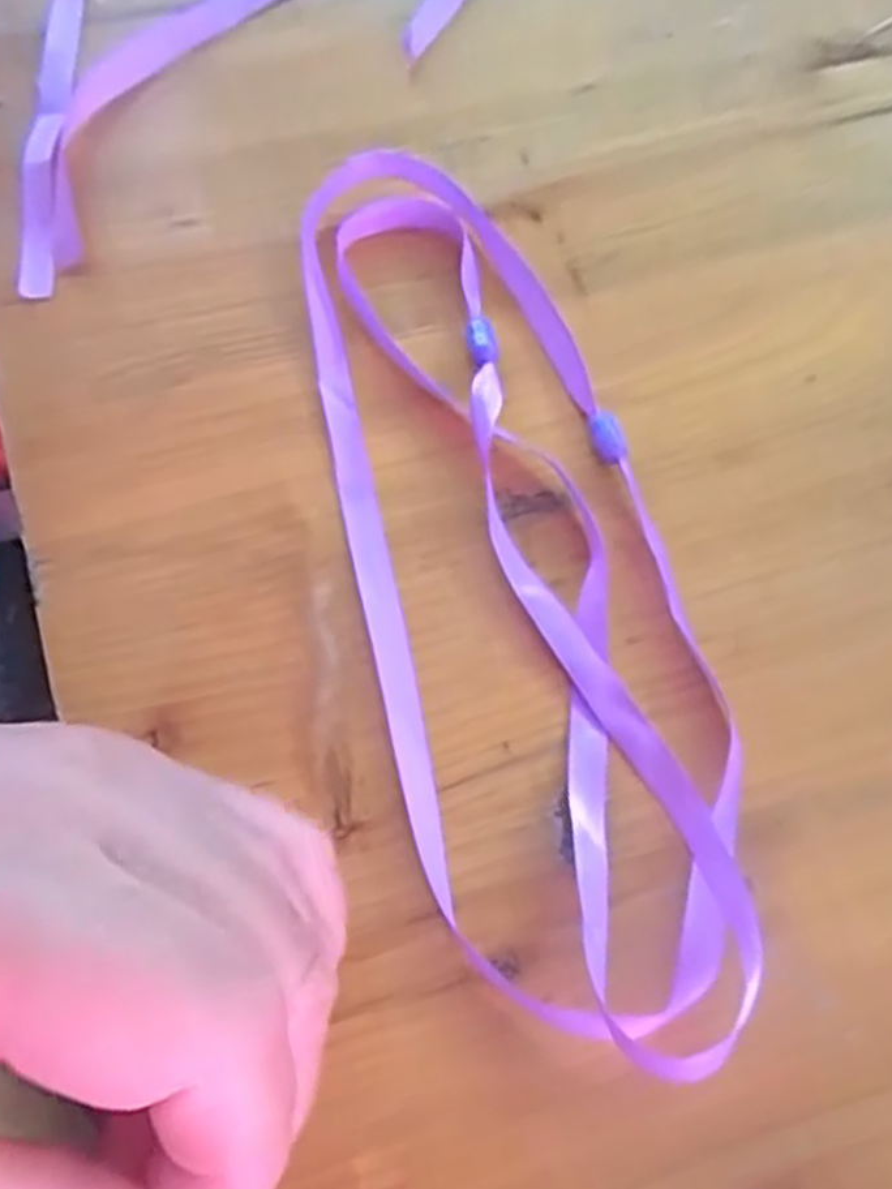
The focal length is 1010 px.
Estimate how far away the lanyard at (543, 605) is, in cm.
27.3
